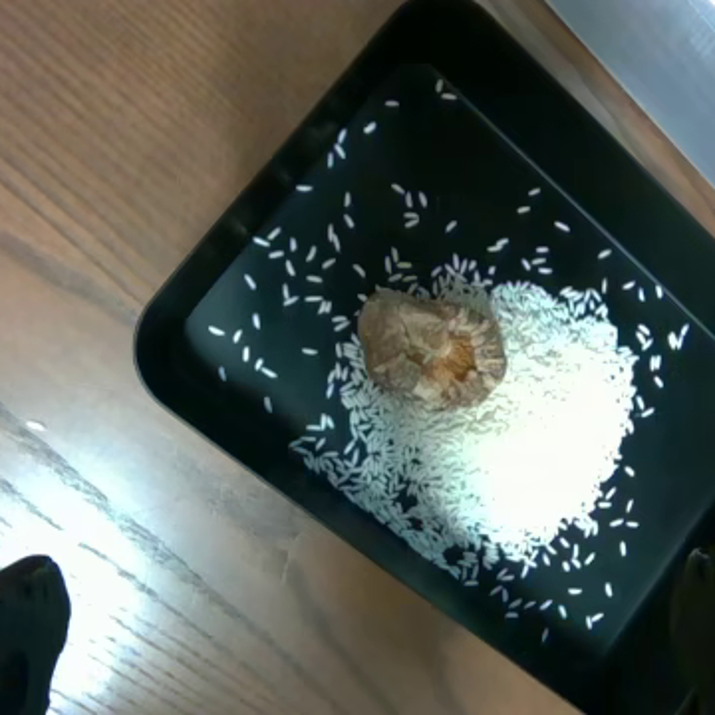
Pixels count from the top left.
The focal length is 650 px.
The horizontal offset in the image from the tool tip to the black tray @ [475, 145] is 46 mm right.
Projected onto the approach axis, the distance from the fingertips to the black tray @ [475, 145] comes to 224 mm.
The TCP, moving up or down in the tool frame to center on the black tray @ [475, 145], needs to go 31 mm up.
